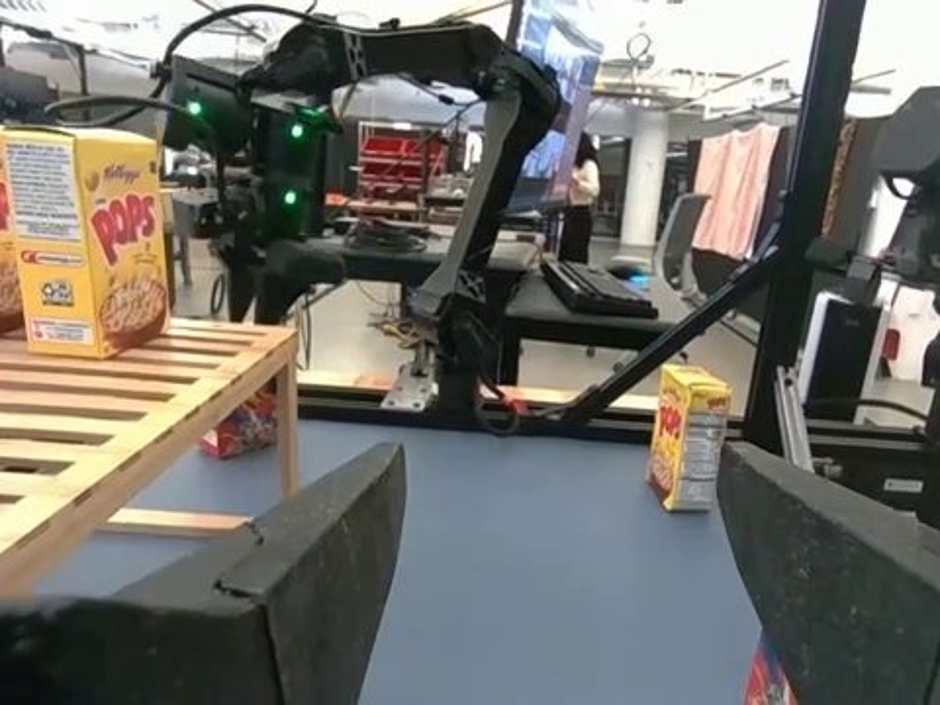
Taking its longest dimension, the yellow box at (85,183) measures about 120 mm.
